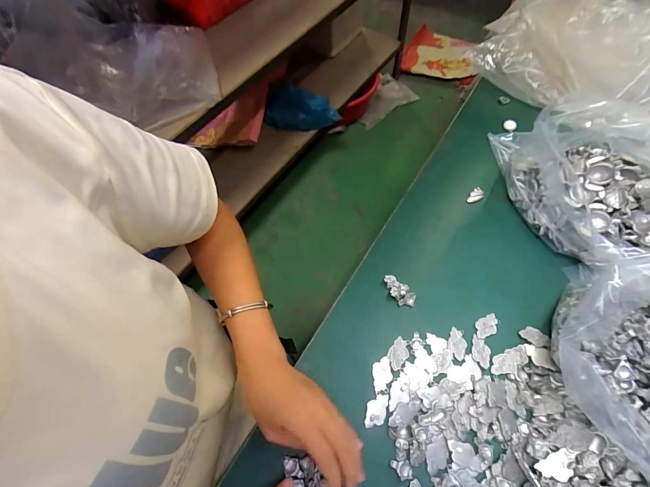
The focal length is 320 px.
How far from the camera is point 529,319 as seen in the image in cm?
39.4

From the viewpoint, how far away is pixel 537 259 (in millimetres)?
440

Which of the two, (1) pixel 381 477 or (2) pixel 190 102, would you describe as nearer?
(1) pixel 381 477

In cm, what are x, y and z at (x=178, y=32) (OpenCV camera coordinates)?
(-41.1, -59.4, 90.4)

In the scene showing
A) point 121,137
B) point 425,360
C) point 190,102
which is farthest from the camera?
point 190,102

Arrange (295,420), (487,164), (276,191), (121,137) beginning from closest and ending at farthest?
(121,137), (295,420), (487,164), (276,191)

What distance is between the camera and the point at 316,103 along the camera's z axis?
1136mm

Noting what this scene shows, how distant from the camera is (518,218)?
47.3 centimetres

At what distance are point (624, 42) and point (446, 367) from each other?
0.710 meters

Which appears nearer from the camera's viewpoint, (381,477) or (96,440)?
(96,440)

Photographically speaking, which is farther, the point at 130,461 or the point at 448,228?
the point at 448,228

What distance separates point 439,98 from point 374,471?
1633 mm

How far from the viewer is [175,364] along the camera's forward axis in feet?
0.741

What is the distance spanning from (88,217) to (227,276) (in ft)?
0.557

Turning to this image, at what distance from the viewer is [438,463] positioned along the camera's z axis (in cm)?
32.5

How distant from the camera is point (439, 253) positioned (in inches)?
17.41

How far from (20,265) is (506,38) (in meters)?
0.717

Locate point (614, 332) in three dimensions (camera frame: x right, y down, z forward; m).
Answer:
(0.294, 0.091, 0.317)

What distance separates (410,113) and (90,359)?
1.618 m

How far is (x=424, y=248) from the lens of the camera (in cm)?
44.4

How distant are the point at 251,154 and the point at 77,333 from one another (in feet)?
3.676

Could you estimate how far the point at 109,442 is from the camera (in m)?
0.184

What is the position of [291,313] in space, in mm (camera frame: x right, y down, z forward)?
(-124, 264, 1192)
